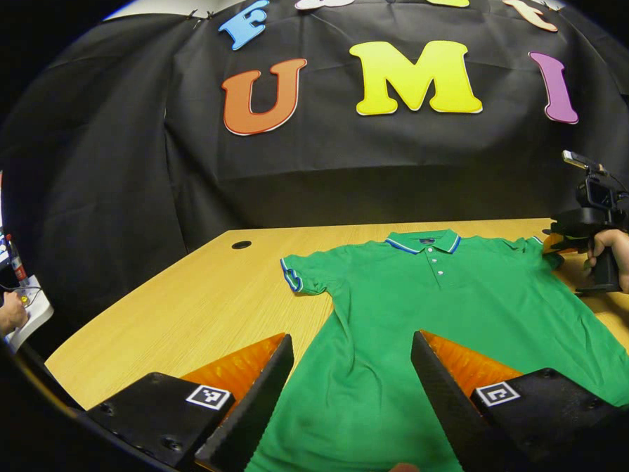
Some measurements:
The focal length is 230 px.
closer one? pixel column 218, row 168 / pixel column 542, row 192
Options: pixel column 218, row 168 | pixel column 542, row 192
pixel column 542, row 192
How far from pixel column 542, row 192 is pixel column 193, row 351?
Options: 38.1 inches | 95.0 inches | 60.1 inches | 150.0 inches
38.1 inches
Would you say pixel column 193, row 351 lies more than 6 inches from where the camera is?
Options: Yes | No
Yes
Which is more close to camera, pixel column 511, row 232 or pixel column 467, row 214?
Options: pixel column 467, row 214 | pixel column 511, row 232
pixel column 511, row 232
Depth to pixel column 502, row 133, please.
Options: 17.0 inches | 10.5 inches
17.0 inches
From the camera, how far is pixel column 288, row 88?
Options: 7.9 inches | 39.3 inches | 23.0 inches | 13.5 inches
23.0 inches
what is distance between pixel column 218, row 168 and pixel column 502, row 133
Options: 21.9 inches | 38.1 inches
38.1 inches
